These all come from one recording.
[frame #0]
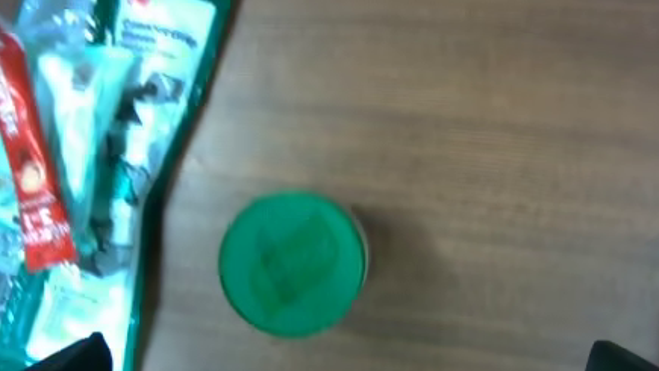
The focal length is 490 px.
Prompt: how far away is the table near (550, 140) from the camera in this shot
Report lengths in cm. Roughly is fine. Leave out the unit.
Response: 29

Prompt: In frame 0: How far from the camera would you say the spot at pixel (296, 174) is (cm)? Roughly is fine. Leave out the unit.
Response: 31

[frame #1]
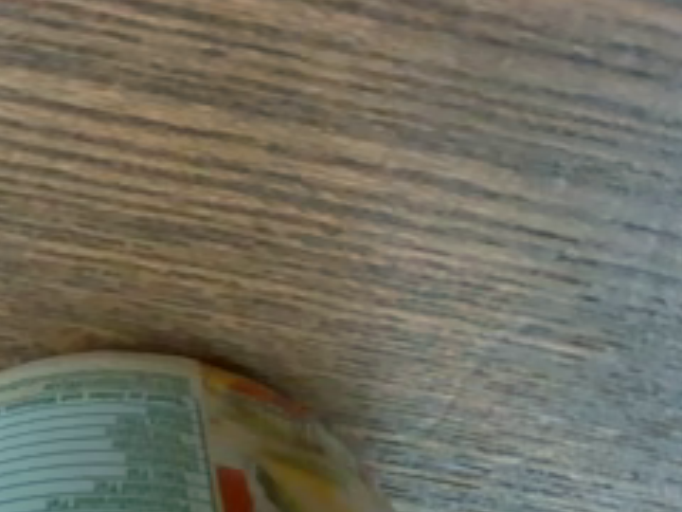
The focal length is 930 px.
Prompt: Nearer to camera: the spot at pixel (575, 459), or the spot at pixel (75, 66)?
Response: spot at pixel (75, 66)

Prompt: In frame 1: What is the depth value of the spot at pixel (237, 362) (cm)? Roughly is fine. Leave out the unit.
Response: 10

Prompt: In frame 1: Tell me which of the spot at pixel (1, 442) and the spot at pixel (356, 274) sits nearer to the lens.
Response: spot at pixel (1, 442)

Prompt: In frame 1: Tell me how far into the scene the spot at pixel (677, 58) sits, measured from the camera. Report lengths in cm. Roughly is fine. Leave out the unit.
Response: 10

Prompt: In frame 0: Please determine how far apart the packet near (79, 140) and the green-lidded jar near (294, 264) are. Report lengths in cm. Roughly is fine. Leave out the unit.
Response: 15

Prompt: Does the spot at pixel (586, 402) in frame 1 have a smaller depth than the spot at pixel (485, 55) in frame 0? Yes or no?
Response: yes

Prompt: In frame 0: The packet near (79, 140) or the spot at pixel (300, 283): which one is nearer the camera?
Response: spot at pixel (300, 283)

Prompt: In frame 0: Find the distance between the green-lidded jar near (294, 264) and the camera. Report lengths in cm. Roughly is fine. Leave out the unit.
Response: 22

